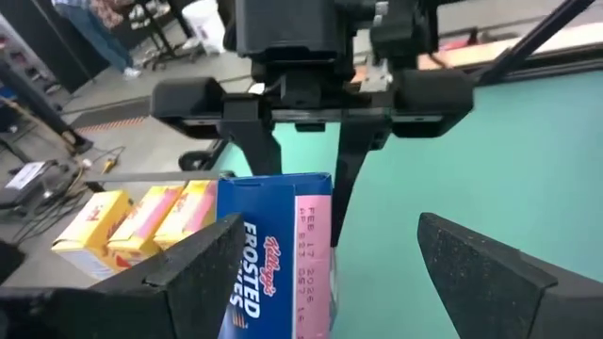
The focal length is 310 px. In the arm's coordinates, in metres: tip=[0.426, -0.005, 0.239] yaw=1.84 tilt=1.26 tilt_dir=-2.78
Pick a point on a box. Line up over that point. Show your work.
Box: pixel (80, 244)
Going straight down, the gripper lands at: (332, 225)
Offset right in the picture ≈ -0.243 m
Offset up in the picture ≈ 0.100 m (as if seen from straight overhead; perspective puts the point's pixel below the landing spot)
Picture right, in the arm's axes = (cos(yaw), sin(yaw)) = (cos(1.84), sin(1.84)) = (-0.266, 0.964)
Picture up, in the arm's axes = (-sin(yaw), cos(yaw)) = (-0.964, -0.266)
Move = offset right · picture right + offset up · picture up = -0.243 · (-0.266, 0.964) + 0.100 · (-0.964, -0.266) = (-0.032, -0.261) m
Goal = tip + move = (0.426, -0.005) + (-0.032, -0.261) = (0.394, -0.266) m
Distance to move = √((-0.032)² + (-0.261)²) = 0.263 m
Lined up to begin with (within 0.02 m)? 0.263 ≥ 0.02, so no
